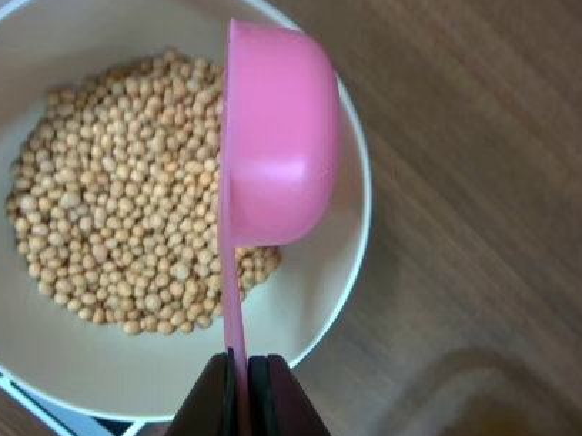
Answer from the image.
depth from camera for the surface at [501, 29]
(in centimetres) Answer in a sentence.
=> That's 28.3 centimetres.
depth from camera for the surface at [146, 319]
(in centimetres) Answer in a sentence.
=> That's 21.6 centimetres.
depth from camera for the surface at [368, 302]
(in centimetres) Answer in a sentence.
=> That's 28.7 centimetres.
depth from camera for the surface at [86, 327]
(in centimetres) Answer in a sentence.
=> That's 20.7 centimetres.
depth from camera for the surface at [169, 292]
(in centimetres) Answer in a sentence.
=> That's 21.5 centimetres.
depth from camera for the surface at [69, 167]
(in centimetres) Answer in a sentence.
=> That's 19.8 centimetres.
